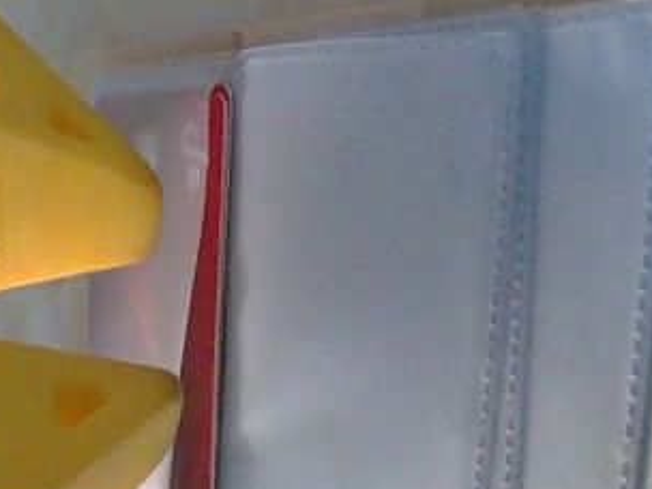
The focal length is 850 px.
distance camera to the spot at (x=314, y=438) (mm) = 121
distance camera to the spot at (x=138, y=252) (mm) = 119
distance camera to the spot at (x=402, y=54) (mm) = 113
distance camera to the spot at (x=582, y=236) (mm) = 87
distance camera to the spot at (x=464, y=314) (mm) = 99
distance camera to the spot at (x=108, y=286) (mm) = 176
